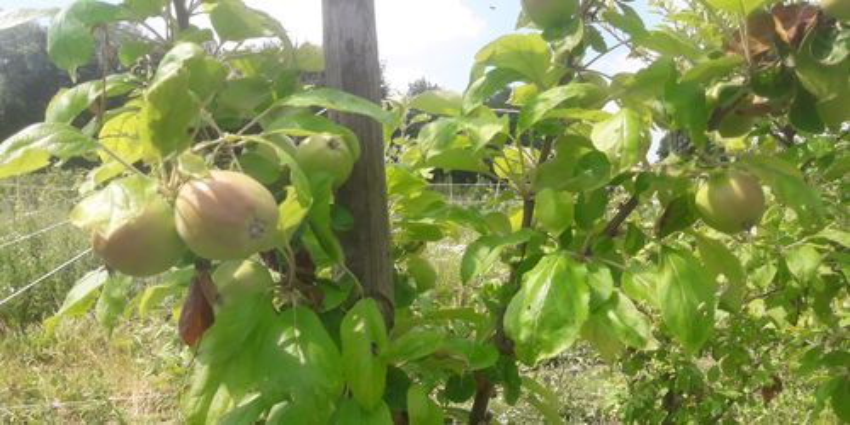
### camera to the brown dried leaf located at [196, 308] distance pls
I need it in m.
0.822 m

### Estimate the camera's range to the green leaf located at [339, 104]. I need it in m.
0.757 m

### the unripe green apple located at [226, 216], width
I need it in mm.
52 mm

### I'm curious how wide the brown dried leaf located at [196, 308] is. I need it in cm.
2.1 cm

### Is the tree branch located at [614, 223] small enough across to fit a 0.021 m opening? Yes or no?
Yes

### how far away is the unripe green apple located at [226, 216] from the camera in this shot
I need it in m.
0.706 m

